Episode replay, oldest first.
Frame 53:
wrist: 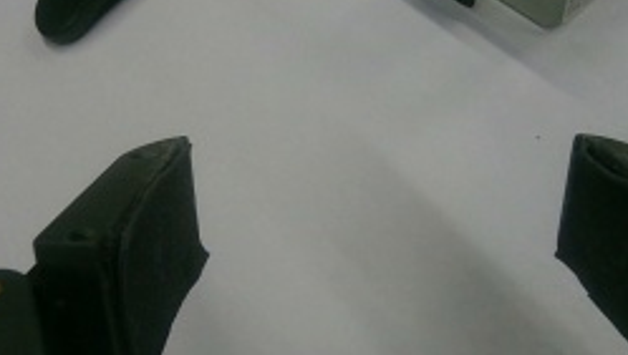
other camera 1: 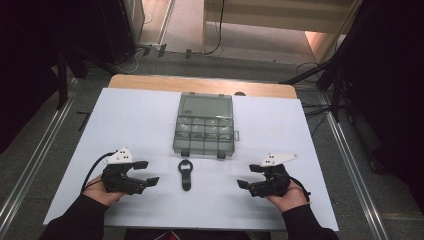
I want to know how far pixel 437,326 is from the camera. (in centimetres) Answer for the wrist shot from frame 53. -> about 13.3 centimeters
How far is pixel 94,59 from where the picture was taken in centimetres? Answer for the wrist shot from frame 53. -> about 21.0 centimeters
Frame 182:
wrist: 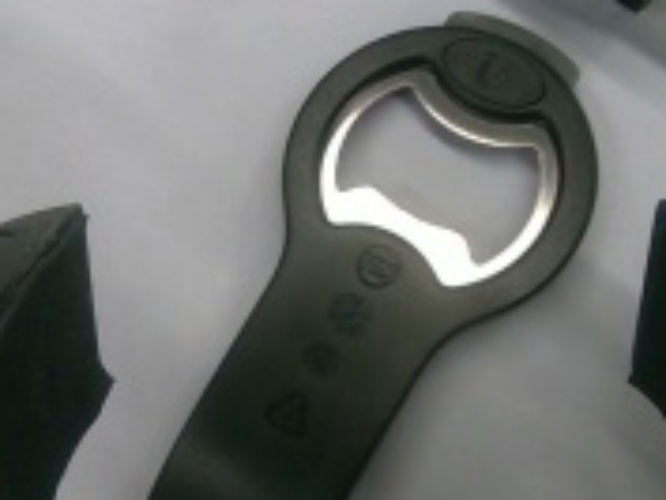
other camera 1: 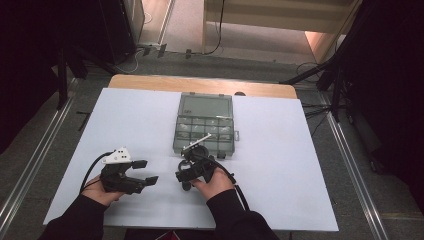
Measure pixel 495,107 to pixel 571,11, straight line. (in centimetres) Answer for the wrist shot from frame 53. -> about 3.8 centimeters
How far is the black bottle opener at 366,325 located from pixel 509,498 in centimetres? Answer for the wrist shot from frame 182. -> about 3.3 centimeters
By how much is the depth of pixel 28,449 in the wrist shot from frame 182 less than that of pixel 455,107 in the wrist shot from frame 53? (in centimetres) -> 8.3 centimeters
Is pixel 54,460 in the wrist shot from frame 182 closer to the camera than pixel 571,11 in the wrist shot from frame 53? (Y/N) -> Y
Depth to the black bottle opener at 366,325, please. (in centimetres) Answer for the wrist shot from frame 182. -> about 11.7 centimeters
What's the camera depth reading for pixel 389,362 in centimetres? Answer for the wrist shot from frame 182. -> about 11.6 centimeters
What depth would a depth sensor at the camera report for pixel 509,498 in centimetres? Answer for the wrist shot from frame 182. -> about 12.0 centimeters
